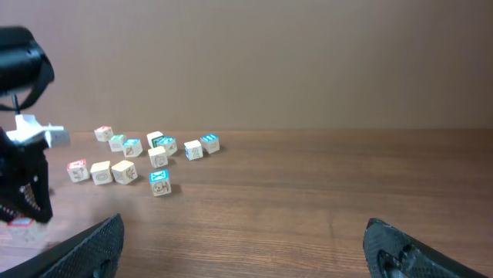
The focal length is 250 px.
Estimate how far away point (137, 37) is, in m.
0.579
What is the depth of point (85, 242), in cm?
7.2
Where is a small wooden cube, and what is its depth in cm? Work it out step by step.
Location: (100, 169)
Edge pixels: (99, 162), (103, 183)
Span in the image = √((103 − 99)² + (183 − 162)²) = 21 px
Real span ≈ 4.0 cm
Distance = focal length × real span ÷ span in the image = 250 × 4.0 ÷ 21 = 47.6 cm
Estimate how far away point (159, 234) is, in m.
0.340
